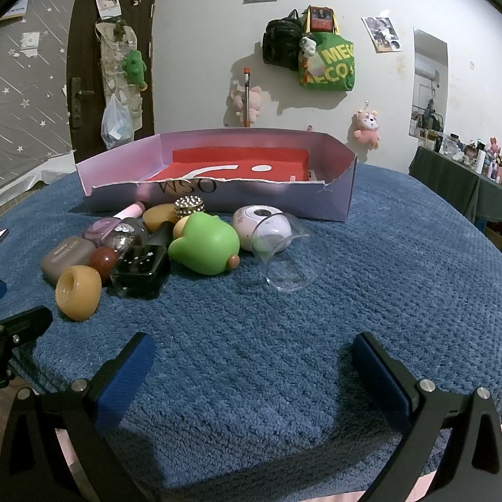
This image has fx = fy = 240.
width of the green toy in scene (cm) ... 4
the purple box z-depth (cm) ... 20
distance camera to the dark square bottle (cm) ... 14
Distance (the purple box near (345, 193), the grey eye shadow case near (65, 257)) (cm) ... 25
